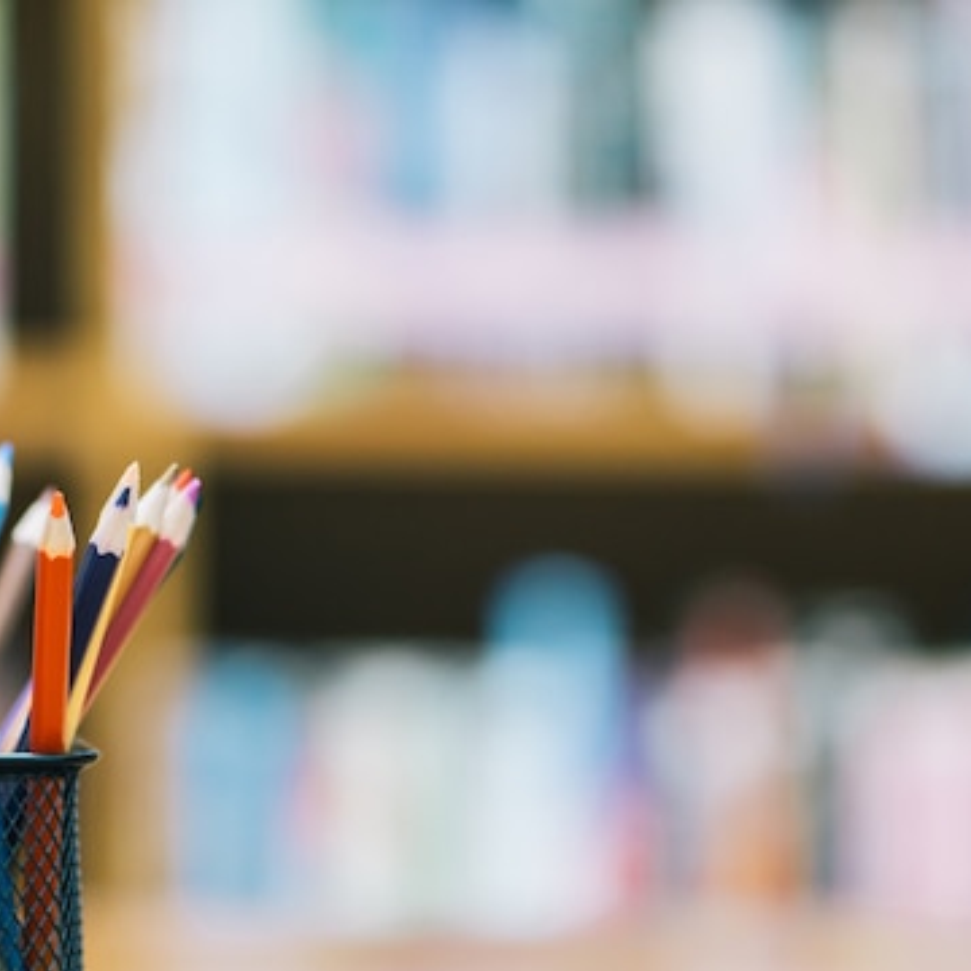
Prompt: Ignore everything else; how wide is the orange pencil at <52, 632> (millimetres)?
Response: approx. 7 millimeters

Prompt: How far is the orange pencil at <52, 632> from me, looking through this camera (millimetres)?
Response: approx. 708 millimeters

